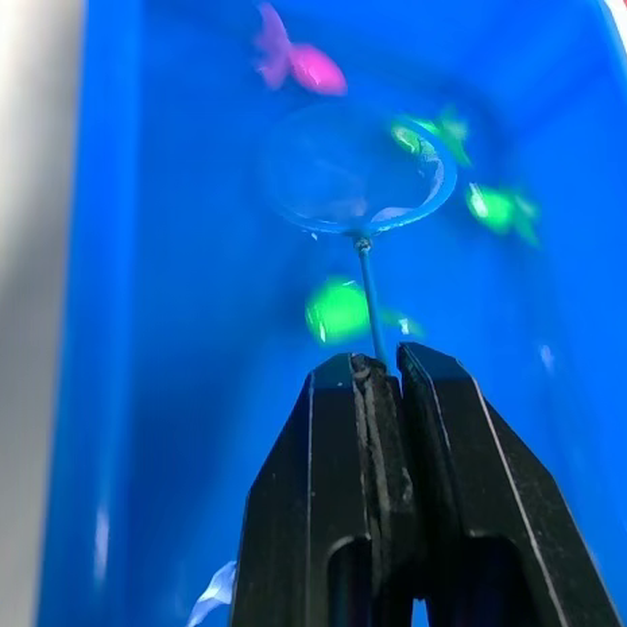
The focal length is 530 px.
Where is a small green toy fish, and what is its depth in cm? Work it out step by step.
Location: (502, 212)
Edges: (467, 201), (532, 223)
Size in the image = √((532 - 467)² + (223 - 201)²) = 69 px
True size ≈ 2.8 cm
Distance = focal length · true size / size in the image = 530 · 2.8 / 69 = 21.5 cm
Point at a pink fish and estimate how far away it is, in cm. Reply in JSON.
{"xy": [310, 66], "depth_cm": 19.4}
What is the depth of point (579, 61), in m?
0.201
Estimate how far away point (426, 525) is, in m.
0.063
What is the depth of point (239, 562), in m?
0.056
